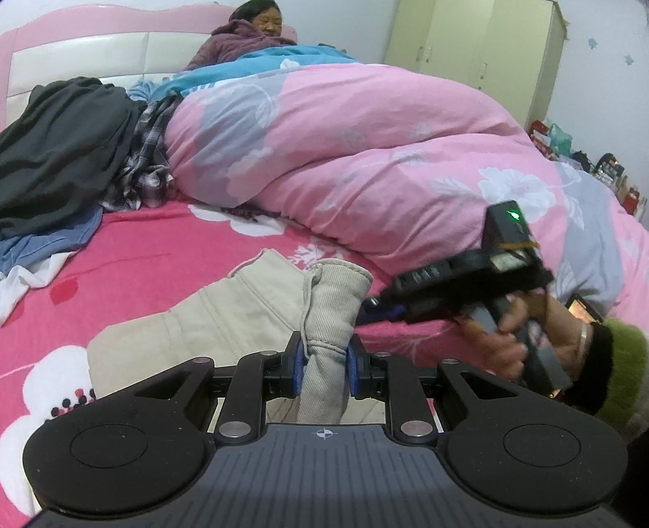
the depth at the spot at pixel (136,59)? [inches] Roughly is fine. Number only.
34
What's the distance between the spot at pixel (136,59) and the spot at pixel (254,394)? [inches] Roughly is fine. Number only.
55
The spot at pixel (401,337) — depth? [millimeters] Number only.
348
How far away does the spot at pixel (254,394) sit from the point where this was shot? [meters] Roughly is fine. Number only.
0.07
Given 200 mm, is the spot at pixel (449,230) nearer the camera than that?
nope
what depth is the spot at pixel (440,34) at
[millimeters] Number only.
1305
